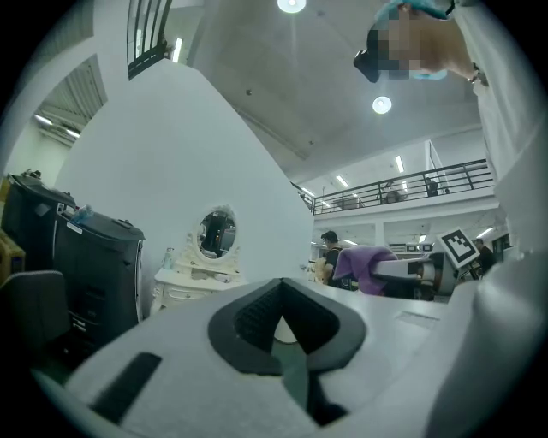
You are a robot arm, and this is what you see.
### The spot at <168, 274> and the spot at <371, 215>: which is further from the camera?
the spot at <371, 215>

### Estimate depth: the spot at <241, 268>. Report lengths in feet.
5.2ft

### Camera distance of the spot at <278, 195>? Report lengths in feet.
7.0ft

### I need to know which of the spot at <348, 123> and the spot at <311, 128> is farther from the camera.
the spot at <311, 128>

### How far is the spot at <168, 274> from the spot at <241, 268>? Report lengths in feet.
2.8ft

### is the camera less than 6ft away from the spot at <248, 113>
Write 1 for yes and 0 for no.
0

